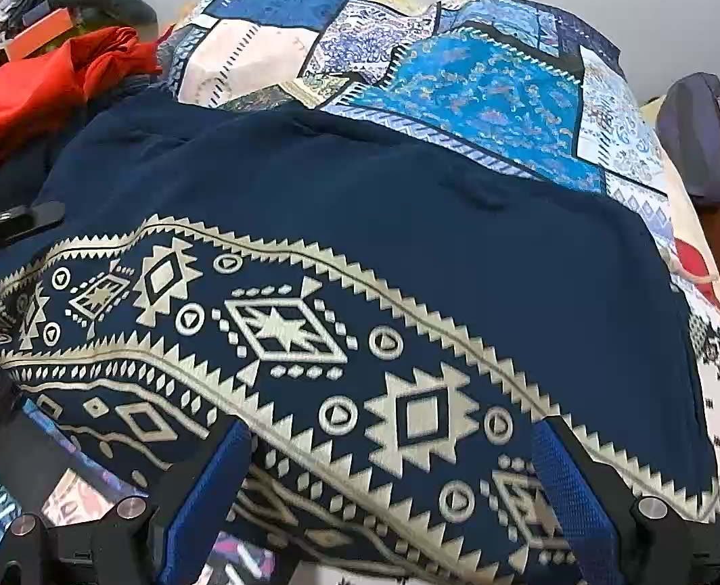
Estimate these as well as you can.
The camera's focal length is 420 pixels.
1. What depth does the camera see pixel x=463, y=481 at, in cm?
The depth is 11.7 centimetres.
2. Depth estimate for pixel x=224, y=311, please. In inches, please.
Close to 5.7 inches.
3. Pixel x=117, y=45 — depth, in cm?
Its depth is about 30.4 centimetres.
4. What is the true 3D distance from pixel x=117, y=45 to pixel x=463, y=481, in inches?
They're about 17.6 inches apart.
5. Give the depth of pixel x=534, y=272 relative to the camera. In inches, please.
The depth is 6.8 inches.
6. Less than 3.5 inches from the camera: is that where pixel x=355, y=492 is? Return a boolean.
false
